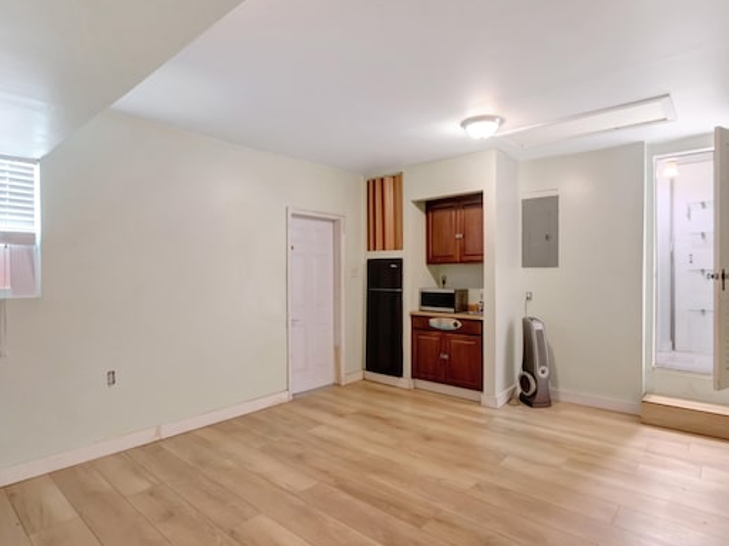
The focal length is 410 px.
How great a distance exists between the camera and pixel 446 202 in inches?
194

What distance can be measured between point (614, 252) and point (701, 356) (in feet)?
6.41

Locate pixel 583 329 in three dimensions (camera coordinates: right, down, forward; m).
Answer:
(2.35, 0.60, 4.36)

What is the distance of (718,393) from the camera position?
12.2 feet

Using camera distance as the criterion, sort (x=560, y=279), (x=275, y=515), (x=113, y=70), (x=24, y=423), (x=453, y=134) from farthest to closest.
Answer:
(x=560, y=279), (x=453, y=134), (x=24, y=423), (x=275, y=515), (x=113, y=70)

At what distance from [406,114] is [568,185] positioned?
2227mm

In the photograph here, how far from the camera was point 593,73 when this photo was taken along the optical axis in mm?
2566

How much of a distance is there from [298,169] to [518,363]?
334 centimetres

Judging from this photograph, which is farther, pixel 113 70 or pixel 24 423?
pixel 24 423

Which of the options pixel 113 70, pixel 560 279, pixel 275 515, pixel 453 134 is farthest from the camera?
pixel 560 279

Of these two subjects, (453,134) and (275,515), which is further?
(453,134)

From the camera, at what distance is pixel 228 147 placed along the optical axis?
4044 millimetres

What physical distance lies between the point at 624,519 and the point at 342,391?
313 cm

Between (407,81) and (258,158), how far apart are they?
2108mm

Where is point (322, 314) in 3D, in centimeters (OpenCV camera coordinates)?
(-52, 53, 514)

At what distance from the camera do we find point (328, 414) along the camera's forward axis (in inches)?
162

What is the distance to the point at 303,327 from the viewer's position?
4.94m

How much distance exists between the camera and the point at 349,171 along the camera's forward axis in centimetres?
524

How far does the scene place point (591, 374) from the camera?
14.1ft

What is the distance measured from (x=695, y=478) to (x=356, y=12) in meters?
3.59

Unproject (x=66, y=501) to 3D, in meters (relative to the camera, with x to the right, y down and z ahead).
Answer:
(-1.84, 1.41, 2.57)

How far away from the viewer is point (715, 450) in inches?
125
